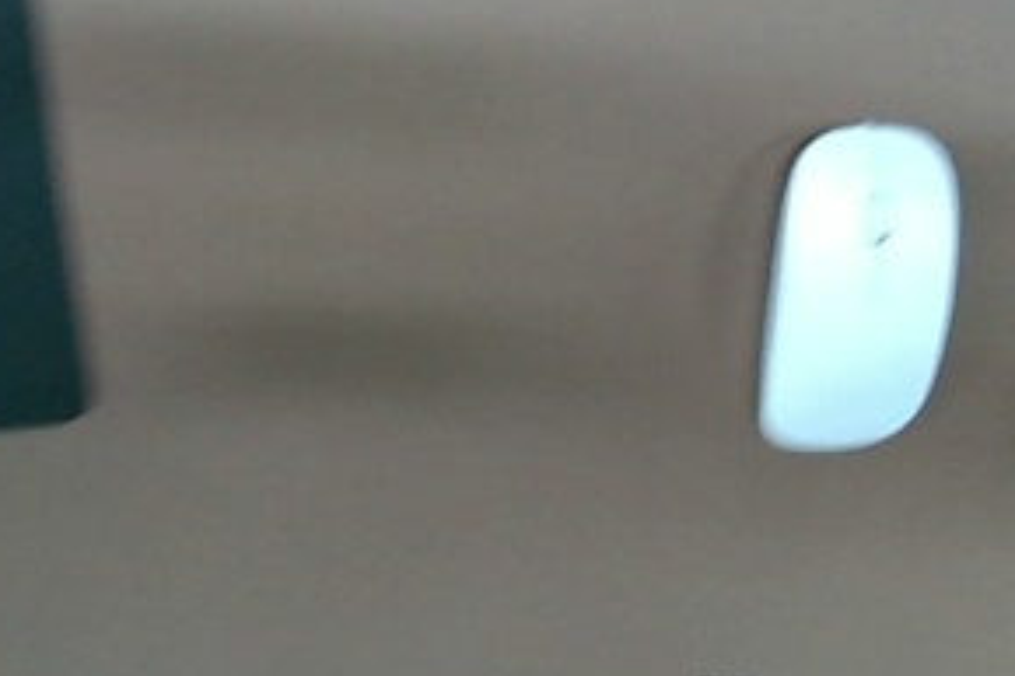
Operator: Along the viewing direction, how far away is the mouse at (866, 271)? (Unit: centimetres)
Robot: About 44.5 cm
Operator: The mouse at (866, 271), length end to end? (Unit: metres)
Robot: About 0.115 m
